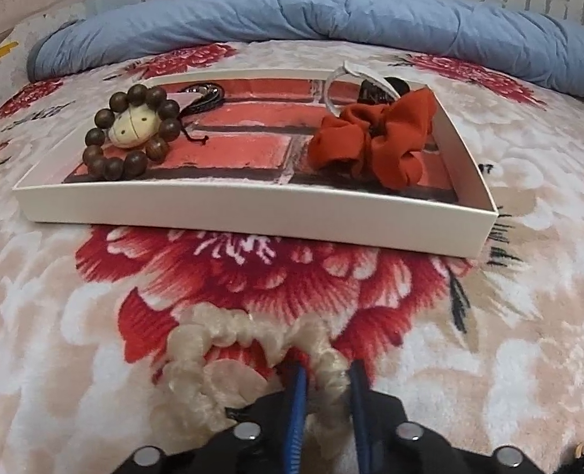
Input: Find the red-orange scrunchie and give the pixel. Not visible? Then just say "unknown".
Output: <374, 142>
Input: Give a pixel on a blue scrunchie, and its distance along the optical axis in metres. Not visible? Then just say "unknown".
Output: unknown
Input: Need depth of the cream scrunchie from the camera. Answer in a sentence. Not visible? Then just say "unknown".
Output: The photo places the cream scrunchie at a depth of 0.129 metres.
Input: Which one is closer up, the rolled blue quilt @ <352, 27> or the spot at <255, 434>? Answer in a sentence. Not visible? Then just say "unknown".
Output: Of the spot at <255, 434> and the rolled blue quilt @ <352, 27>, the one nearer the lens is the spot at <255, 434>.
Input: Does the photo show a shallow white tray? (yes/no)
Output: yes
